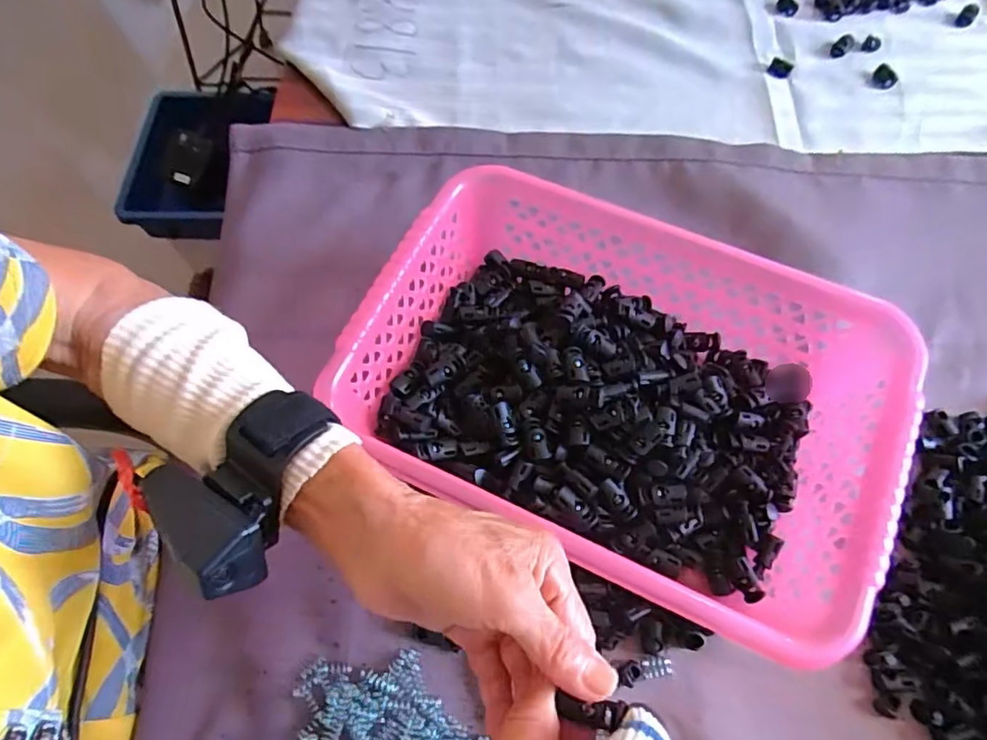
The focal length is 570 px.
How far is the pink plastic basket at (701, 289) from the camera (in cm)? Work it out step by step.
Opposite edges: (349, 318), (892, 557)
Physical size ≈ 37.0 cm
Size in the image = √((892 - 349)² + (557 - 318)²) = 593 px
Depth = focal length × physical size / size in the image = 570 × 37.0 / 593 = 35.6 cm
